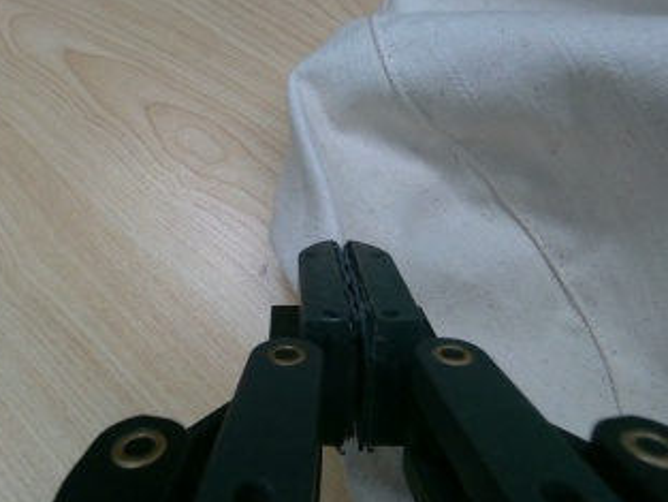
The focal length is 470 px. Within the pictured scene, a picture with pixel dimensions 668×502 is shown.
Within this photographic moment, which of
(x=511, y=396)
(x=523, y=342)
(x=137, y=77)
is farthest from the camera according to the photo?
(x=137, y=77)

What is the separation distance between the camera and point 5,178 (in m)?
0.168

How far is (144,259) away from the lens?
0.499 feet

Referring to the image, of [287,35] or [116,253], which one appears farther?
[287,35]

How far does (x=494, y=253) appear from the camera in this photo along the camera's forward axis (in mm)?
139

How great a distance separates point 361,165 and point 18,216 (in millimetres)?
125

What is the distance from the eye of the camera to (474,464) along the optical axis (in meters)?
0.052

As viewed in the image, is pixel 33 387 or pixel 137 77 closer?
pixel 33 387

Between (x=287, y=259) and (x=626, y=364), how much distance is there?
91 millimetres

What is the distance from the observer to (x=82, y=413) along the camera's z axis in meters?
0.130

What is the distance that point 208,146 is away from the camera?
17.3cm

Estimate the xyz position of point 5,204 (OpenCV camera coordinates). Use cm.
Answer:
(-12.2, -1.7, 16.3)

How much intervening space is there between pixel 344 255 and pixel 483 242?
0.166 ft

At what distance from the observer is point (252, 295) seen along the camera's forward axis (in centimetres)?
14.6

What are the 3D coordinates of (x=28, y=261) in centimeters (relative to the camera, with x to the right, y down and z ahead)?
(-10.5, 0.4, 15.2)

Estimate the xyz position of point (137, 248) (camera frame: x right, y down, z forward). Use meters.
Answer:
(-0.067, -0.001, 0.154)

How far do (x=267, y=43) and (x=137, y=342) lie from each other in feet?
0.440

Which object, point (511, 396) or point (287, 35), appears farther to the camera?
point (287, 35)

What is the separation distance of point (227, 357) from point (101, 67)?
142mm

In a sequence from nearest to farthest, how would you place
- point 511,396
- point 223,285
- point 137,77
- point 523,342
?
1. point 511,396
2. point 523,342
3. point 223,285
4. point 137,77

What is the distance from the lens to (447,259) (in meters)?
0.138

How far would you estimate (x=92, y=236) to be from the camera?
15.6 cm

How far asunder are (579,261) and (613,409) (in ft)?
0.131
